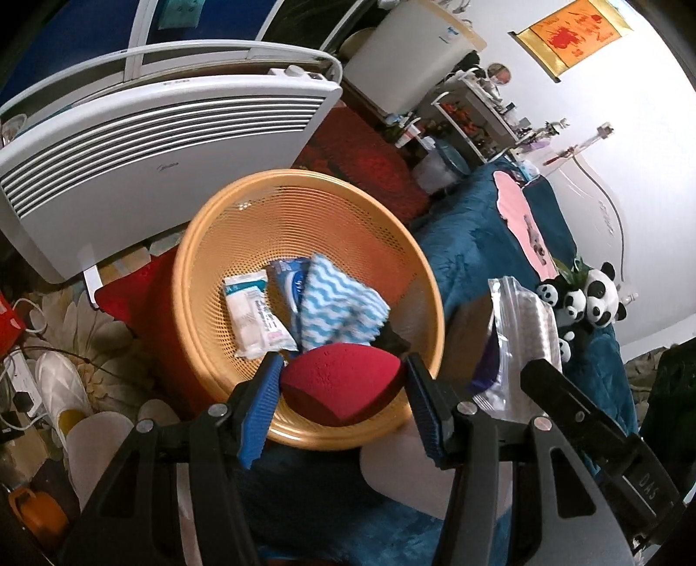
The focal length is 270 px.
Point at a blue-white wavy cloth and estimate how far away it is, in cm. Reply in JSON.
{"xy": [339, 309], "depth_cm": 28.4}
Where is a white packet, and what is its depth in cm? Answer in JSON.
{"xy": [259, 333], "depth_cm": 25.8}
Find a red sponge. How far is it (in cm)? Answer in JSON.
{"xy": [334, 384], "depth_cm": 10.7}
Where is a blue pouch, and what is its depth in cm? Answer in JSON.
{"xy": [291, 272], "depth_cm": 29.3}
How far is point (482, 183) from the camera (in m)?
1.007
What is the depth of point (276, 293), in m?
0.295
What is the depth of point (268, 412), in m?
0.092
